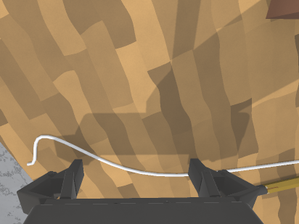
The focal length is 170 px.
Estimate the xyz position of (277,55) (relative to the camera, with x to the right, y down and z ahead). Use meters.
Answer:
(0.102, -0.044, 0.158)

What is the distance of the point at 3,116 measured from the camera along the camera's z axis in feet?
0.459

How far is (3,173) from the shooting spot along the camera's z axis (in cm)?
98.2

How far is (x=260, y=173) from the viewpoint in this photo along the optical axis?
7.95 inches

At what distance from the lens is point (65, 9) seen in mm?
123

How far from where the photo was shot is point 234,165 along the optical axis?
0.194 metres

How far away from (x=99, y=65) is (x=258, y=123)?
158 mm

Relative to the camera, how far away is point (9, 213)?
3.606 ft

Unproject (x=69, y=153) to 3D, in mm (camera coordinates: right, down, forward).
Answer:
(-82, 43, 162)

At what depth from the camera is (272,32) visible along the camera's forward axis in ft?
0.495

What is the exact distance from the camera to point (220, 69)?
15.5 centimetres

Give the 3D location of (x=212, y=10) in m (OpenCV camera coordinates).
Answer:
(0.044, -0.073, 0.139)

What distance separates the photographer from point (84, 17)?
0.415 feet
